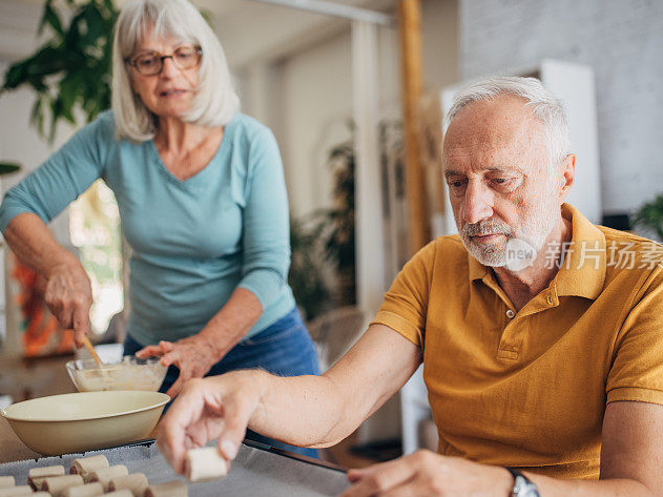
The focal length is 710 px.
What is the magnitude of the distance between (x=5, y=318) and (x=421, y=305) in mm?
6484

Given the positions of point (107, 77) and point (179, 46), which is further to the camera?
point (107, 77)

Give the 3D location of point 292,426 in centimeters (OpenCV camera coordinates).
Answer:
(-6, 27, 109)

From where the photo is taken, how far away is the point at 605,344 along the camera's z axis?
3.55 feet

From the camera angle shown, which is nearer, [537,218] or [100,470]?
[100,470]

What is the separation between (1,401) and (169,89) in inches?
66.4

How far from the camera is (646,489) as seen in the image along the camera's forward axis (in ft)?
2.91

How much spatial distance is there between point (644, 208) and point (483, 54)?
1.63 meters

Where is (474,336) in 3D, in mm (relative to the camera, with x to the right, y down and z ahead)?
(251, 155, 1251)

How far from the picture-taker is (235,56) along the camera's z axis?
6.93 metres

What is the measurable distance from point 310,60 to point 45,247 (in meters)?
5.29

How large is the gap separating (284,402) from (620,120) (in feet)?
9.36

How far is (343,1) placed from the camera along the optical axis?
5612mm

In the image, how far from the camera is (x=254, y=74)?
6.95m

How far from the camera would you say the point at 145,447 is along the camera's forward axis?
97 cm

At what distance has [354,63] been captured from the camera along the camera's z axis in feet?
15.7

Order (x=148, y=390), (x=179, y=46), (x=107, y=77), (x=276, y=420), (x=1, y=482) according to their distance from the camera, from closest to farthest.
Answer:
(x=1, y=482)
(x=276, y=420)
(x=148, y=390)
(x=179, y=46)
(x=107, y=77)

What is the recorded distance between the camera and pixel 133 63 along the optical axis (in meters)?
1.60

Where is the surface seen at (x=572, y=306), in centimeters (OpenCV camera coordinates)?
(39, 9, 115)

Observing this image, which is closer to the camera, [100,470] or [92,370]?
[100,470]

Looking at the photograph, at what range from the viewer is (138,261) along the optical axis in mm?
1723

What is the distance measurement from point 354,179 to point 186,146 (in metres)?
3.73

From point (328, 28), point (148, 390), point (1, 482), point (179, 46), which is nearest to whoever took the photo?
point (1, 482)
